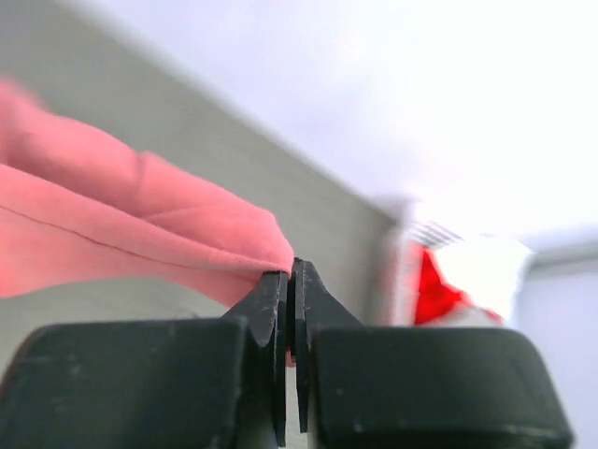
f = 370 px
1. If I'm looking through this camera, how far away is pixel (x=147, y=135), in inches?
18.6
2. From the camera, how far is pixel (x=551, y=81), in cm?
38.3
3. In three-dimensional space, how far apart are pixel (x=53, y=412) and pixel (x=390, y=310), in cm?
57.4
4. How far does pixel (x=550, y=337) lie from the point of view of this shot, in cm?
59.6
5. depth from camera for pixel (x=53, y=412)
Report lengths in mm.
30
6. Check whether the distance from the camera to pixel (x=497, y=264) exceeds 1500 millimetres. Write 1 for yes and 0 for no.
0
